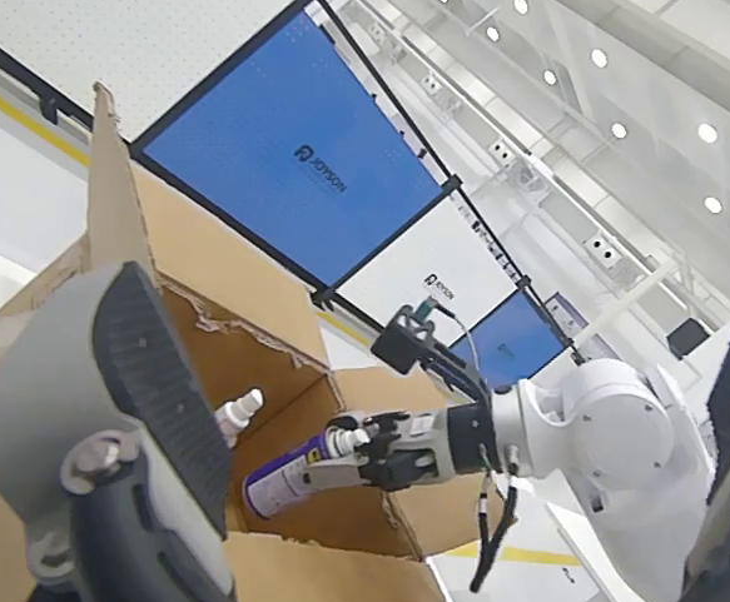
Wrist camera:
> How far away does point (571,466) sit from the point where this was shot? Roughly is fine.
0.44 m
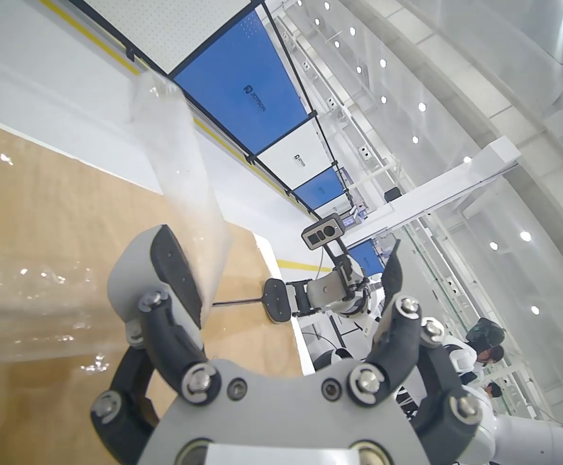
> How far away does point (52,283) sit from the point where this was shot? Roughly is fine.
0.11 m
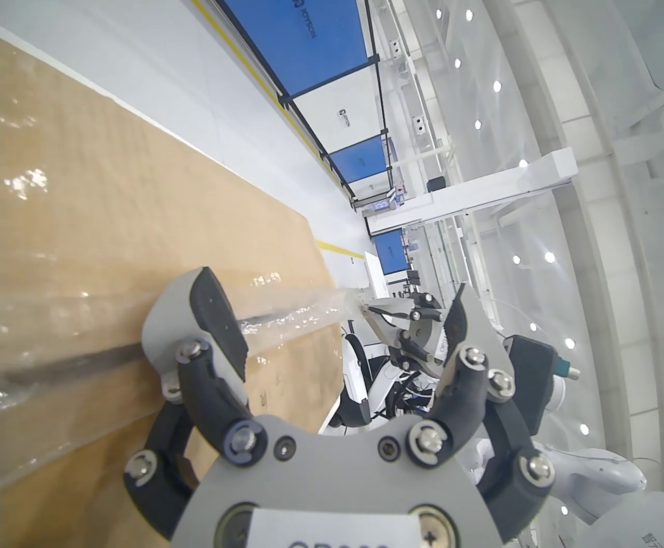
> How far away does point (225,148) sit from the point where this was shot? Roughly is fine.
1.61 m
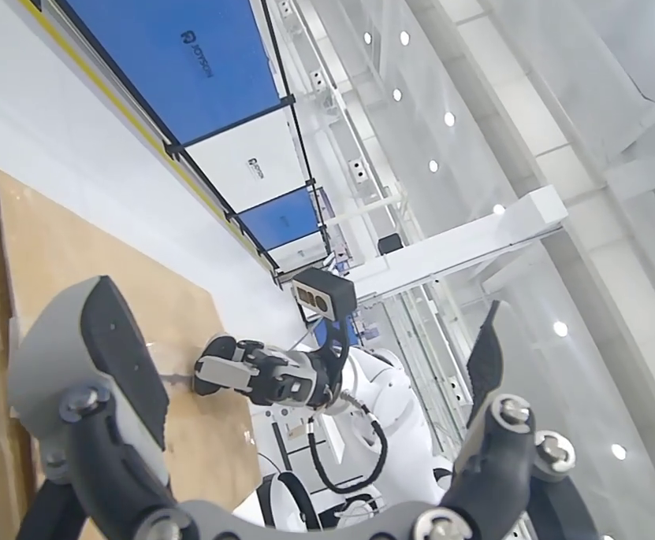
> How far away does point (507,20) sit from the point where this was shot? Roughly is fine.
5.04 m
